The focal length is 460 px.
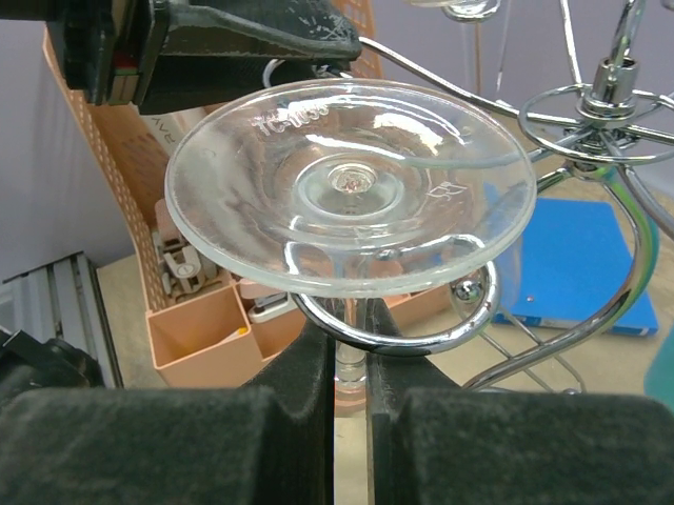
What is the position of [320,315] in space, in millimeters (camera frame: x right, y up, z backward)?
(-3, -14, -102)

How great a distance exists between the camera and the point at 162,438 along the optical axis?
32 millimetres

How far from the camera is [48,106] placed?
523mm

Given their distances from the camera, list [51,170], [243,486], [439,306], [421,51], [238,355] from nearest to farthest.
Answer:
[243,486] < [238,355] < [439,306] < [51,170] < [421,51]

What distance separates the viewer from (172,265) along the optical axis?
55.7cm

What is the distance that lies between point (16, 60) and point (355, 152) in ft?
1.756

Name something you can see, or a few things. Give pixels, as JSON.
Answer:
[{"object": "wine glass", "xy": [351, 185]}]

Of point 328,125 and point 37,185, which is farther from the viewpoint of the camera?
point 37,185

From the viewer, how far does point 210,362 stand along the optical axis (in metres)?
0.401

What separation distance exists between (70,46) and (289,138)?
0.087 meters

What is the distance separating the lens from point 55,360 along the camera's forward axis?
0.339 meters

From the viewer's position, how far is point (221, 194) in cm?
9.6

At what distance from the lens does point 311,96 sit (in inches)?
4.67

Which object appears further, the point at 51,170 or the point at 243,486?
the point at 51,170

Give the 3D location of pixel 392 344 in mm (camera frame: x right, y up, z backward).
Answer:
(12, -19, -95)

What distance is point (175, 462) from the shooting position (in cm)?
3.1

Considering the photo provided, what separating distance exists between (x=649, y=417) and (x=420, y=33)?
753mm

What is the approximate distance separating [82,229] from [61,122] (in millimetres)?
147
